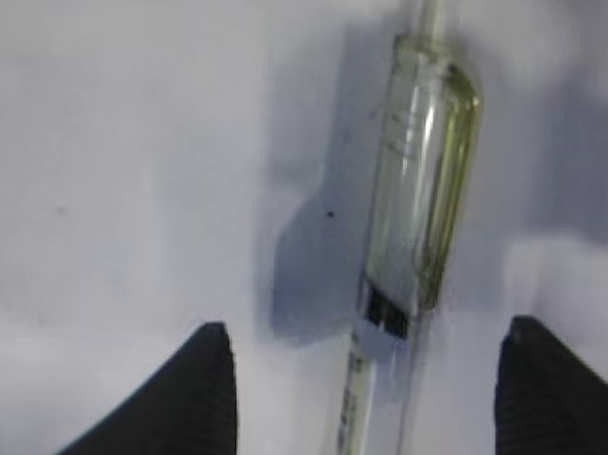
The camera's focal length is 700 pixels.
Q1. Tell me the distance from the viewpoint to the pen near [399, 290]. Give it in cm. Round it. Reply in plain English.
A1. The distance from the camera to the pen near [399, 290] is 12 centimeters.

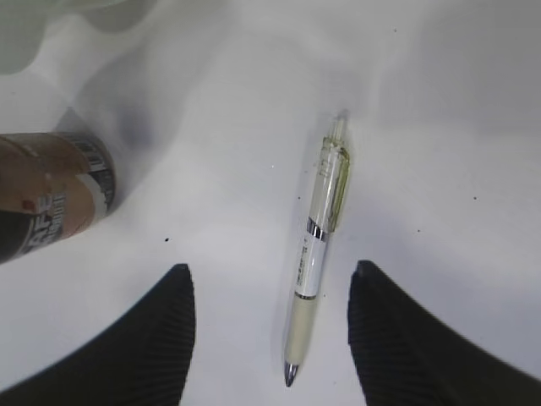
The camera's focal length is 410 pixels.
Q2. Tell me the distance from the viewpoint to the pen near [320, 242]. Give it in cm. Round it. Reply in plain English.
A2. The distance from the camera to the pen near [320, 242] is 22 centimeters.

